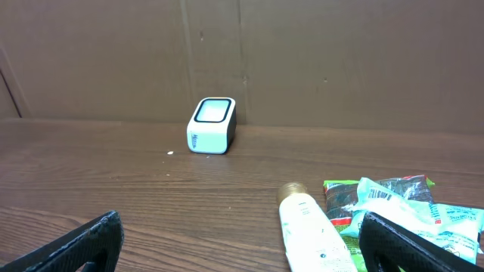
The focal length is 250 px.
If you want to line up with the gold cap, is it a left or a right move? Right.
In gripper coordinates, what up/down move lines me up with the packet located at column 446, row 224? 10.0 cm down.
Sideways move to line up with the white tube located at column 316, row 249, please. 8.0 cm to the right.
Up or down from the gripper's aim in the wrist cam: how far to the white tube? 14.4 cm down.
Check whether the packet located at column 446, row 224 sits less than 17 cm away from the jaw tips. No.
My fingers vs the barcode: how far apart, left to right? 15.6 cm to the right.
